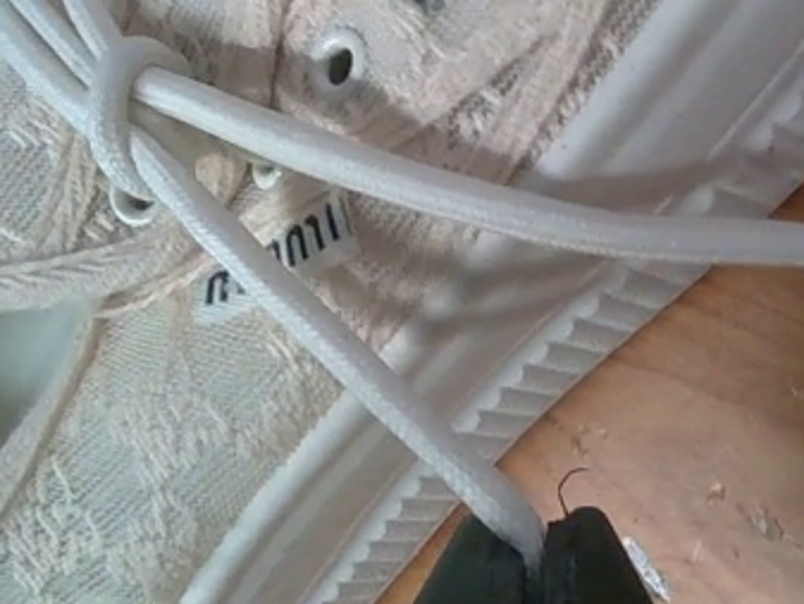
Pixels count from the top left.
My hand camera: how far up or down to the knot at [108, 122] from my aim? 38 millimetres up
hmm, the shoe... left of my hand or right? Left
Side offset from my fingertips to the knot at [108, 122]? 47 millimetres left
